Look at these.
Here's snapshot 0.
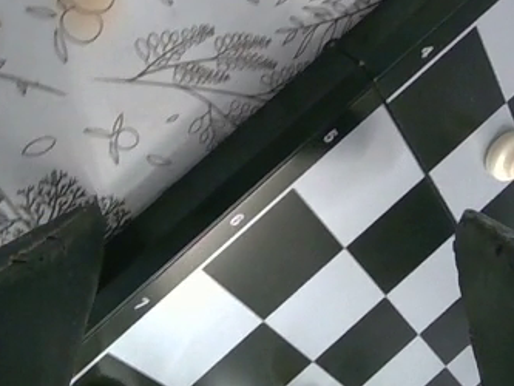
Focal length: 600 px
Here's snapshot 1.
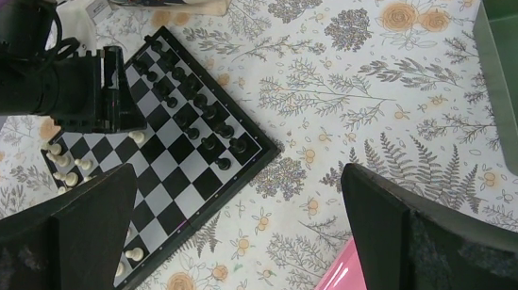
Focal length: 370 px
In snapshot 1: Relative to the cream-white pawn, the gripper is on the right.
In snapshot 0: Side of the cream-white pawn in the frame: right.
